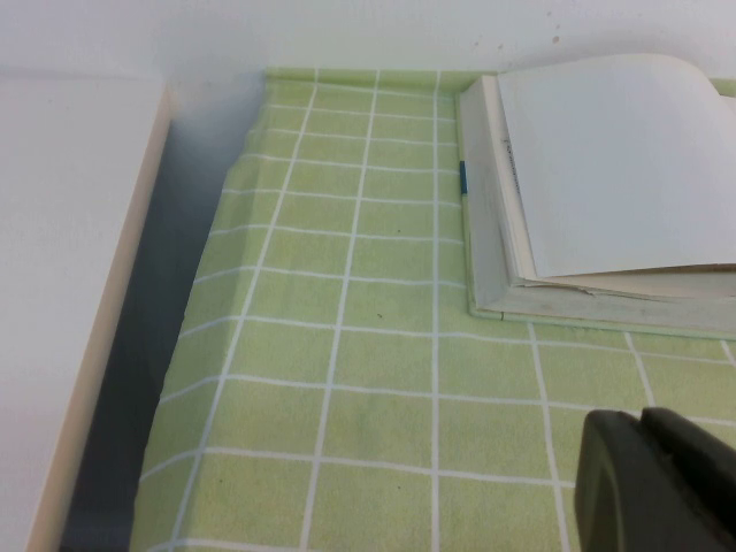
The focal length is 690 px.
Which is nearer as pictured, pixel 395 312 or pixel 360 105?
pixel 395 312

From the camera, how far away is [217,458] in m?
0.313

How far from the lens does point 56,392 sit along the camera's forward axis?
1.129 feet

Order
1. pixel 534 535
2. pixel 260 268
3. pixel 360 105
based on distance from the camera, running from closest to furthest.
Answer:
pixel 534 535 < pixel 260 268 < pixel 360 105

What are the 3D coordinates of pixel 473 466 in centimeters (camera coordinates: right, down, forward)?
(5.0, 8.2, 31.5)

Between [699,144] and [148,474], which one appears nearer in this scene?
[148,474]

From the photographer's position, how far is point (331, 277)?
1.353 feet

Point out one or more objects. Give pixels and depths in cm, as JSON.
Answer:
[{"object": "pale board", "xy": [69, 289], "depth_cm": 40.5}]

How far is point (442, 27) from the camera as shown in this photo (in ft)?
1.849

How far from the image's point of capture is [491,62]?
23.04 inches

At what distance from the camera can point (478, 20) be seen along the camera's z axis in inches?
22.05

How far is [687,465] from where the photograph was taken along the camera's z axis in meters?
0.091

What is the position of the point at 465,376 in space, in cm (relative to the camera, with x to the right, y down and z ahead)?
(5.2, 4.7, 35.6)

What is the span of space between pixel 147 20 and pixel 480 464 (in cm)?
44.6

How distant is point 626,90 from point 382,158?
17.9cm

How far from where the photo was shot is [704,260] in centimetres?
35.1

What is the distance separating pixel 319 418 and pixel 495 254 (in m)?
0.142

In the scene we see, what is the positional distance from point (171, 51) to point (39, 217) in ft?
0.659
